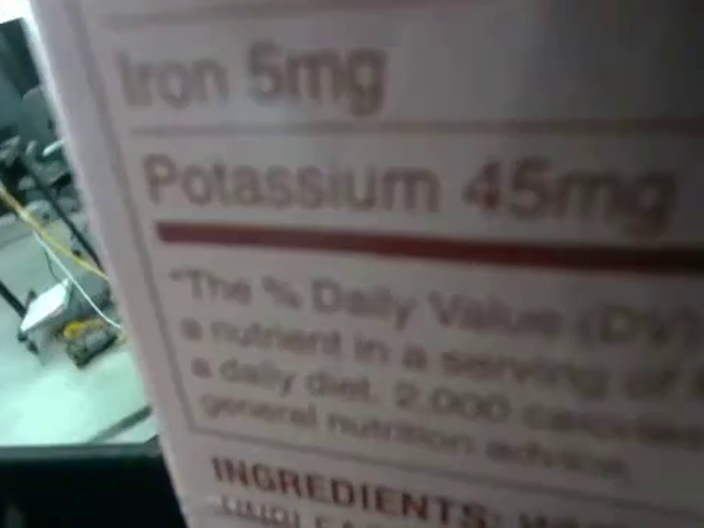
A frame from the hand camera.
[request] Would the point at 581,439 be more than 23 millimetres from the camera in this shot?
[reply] yes
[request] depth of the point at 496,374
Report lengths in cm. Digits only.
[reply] 3.3
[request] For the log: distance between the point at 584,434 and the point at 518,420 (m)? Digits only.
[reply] 0.004
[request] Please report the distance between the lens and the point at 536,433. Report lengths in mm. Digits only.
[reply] 34
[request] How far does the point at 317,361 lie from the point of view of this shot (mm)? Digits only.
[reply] 36
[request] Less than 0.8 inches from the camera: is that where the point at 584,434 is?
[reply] no
